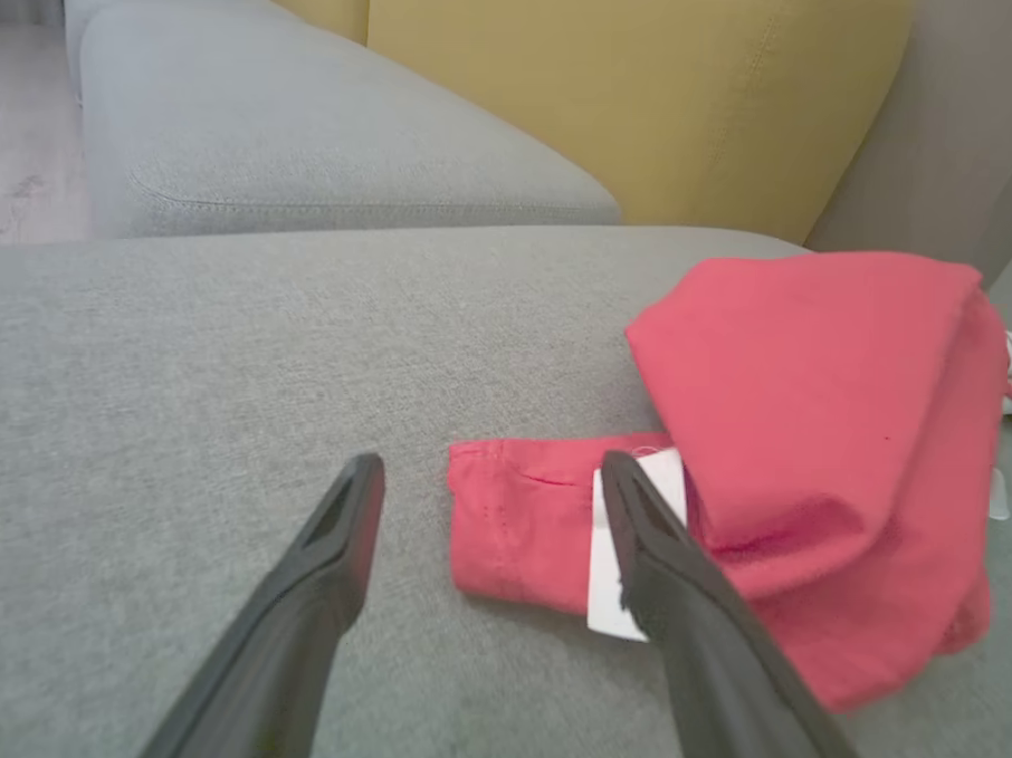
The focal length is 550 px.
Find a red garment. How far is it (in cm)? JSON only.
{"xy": [819, 358], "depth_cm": 18.1}
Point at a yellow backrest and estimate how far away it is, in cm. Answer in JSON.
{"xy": [705, 98], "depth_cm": 61.6}
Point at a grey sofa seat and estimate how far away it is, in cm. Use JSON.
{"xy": [74, 414], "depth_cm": 16.2}
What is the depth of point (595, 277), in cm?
32.6
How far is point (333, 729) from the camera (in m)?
0.113
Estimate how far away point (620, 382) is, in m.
0.234
